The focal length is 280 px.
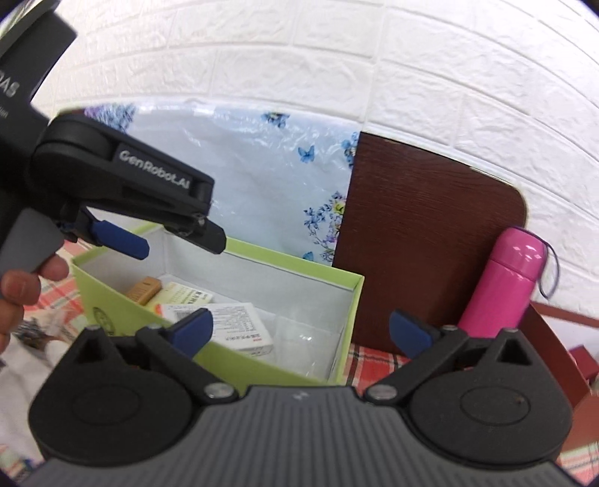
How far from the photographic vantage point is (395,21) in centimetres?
23.2

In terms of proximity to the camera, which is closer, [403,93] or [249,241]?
[403,93]

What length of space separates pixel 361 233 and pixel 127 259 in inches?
11.23

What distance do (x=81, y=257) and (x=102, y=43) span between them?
440 millimetres

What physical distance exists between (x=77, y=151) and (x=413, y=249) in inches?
11.83

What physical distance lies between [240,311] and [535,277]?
320mm

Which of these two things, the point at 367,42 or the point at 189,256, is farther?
the point at 189,256

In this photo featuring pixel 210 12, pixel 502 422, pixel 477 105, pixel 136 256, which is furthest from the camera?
pixel 210 12

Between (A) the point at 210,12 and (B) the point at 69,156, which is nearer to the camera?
(B) the point at 69,156

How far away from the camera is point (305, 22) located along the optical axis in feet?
0.849

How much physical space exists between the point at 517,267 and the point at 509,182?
0.097m

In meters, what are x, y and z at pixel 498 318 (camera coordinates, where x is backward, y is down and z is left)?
(-0.219, 0.076, -0.198)

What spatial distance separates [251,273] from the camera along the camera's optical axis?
0.339 meters

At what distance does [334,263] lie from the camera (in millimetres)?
318

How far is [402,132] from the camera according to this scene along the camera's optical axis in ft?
0.905

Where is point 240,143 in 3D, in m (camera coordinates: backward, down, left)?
(-0.302, -0.113, 0.068)

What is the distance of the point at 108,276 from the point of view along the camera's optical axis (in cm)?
27.2

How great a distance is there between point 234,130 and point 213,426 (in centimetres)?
31.0

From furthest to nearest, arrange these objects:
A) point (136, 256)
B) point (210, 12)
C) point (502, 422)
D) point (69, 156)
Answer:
point (210, 12) > point (136, 256) > point (69, 156) > point (502, 422)

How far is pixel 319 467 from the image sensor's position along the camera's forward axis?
35 mm

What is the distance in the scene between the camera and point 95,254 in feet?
0.819

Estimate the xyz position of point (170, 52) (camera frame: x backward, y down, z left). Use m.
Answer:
(-0.309, -0.281, 0.192)

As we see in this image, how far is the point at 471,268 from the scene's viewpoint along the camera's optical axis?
0.903ft
